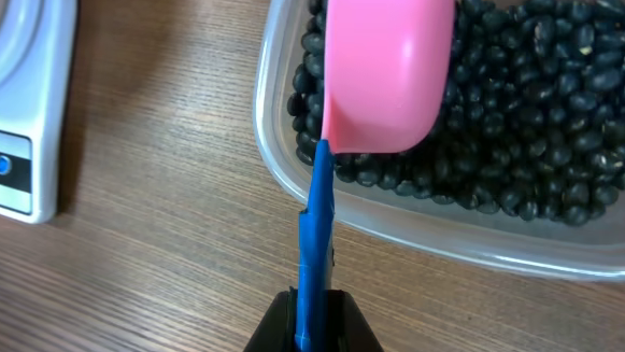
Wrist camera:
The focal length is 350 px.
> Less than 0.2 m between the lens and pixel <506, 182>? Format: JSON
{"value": true}
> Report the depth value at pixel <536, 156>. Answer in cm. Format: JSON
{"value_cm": 14.5}
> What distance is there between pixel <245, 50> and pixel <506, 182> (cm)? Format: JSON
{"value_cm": 16.2}
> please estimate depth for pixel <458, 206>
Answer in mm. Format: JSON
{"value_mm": 153}
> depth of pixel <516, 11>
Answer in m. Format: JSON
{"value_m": 0.147}
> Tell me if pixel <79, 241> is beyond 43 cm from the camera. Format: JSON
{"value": false}
